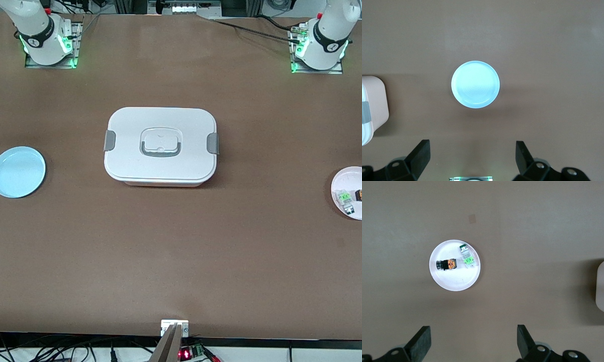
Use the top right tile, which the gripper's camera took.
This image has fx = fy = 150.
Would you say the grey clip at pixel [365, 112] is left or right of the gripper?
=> Left.
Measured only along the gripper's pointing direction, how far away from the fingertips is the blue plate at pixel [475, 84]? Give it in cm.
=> Around 41.7 cm.
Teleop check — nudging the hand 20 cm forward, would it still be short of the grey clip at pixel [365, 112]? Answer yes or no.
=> Yes.
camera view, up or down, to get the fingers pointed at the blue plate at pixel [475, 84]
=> Up.
